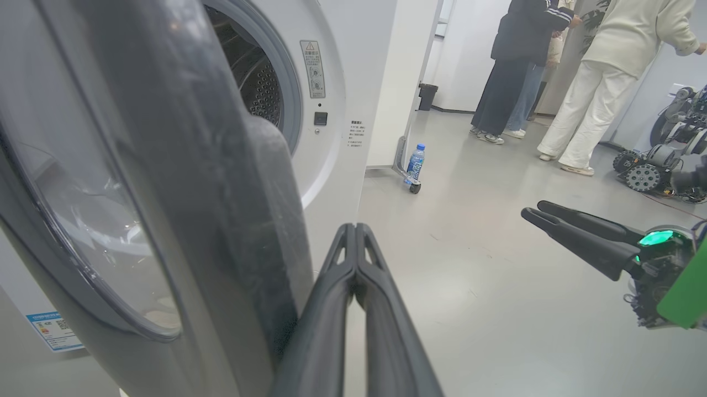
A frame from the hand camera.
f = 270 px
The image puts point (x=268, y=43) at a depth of 34.3 cm.
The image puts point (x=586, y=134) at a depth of 206.1 cm.
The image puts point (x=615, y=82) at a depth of 186.5 cm.
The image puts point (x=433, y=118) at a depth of 290.3 cm.
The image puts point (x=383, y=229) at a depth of 100.9 cm.
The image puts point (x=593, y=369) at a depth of 61.0 cm.
